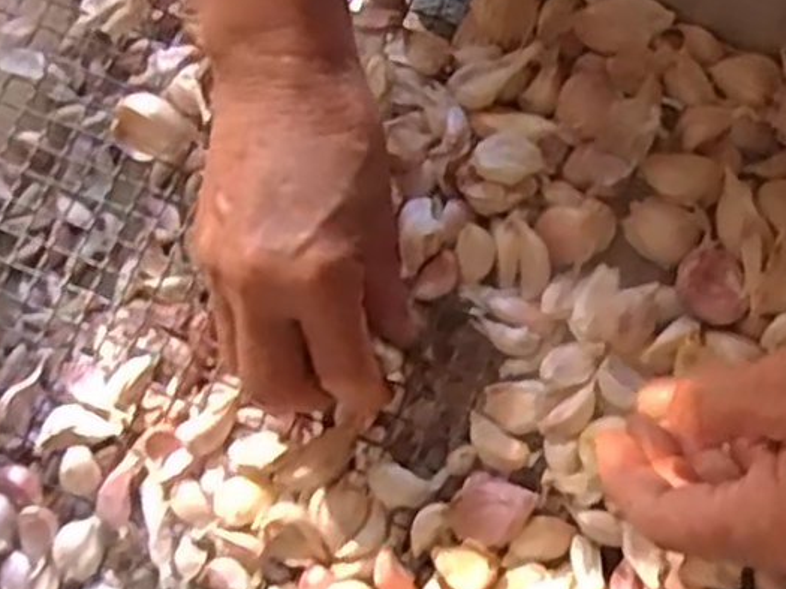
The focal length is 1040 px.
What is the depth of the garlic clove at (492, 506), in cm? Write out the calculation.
Endpoints: (452, 498), (524, 527)
Real size ≈ 3.1 cm
Apparent size = √((524 − 452)² + (527 − 498)²) = 78 px
Distance = focal length × real size / apparent size = 1040 × 3.1 / 78 = 41.3 cm
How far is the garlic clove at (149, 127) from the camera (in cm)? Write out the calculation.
Endpoints: (111, 130), (197, 130)
Real size ≈ 3.8 cm
Apparent size = 197 − 111 = 86 px
Distance = focal length × real size / apparent size = 1040 × 3.8 / 86 = 46.0 cm
